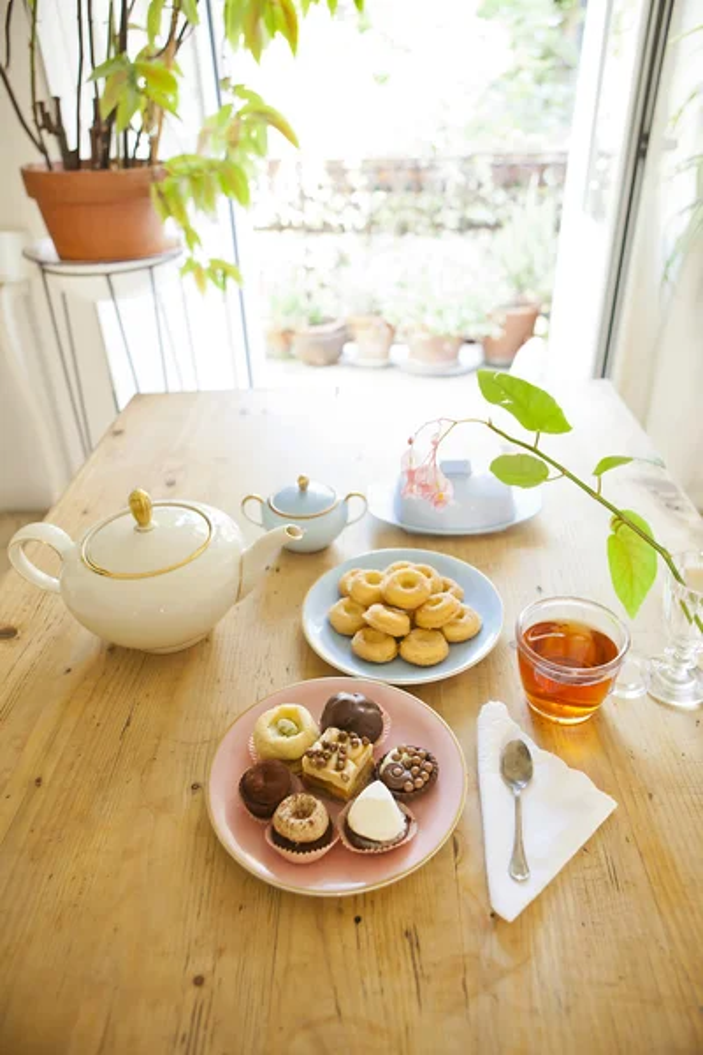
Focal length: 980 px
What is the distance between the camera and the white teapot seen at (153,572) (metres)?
That's 0.830m.
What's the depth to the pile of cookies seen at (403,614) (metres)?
About 0.889m from the camera.
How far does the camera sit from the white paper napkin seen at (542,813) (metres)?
Estimated at 0.735m.
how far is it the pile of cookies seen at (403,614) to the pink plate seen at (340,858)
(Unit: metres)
Just about 0.250m.
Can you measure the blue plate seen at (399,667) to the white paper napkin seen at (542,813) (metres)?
Straight line: 0.188m.
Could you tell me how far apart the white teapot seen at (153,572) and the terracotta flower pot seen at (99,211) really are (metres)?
It comes to 0.866m.
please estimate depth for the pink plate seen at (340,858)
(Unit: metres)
It's roughly 0.705m from the lens.
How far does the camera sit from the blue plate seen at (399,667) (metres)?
The camera is 0.865m from the blue plate seen at (399,667).
